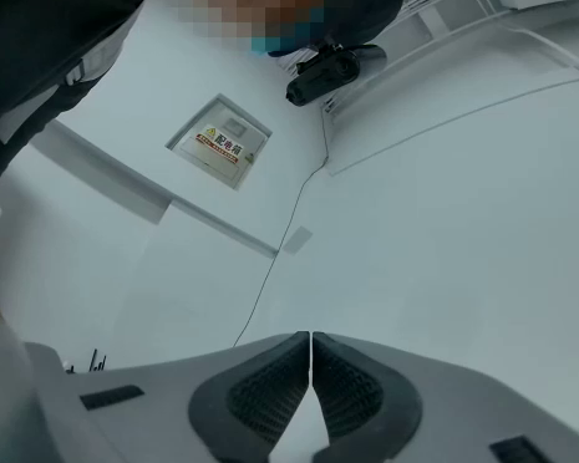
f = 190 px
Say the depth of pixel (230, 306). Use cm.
Roughly 99.9 centimetres

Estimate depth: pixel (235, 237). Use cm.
Roughly 109.1 centimetres

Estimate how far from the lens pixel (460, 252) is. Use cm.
Roughly 44.3 centimetres

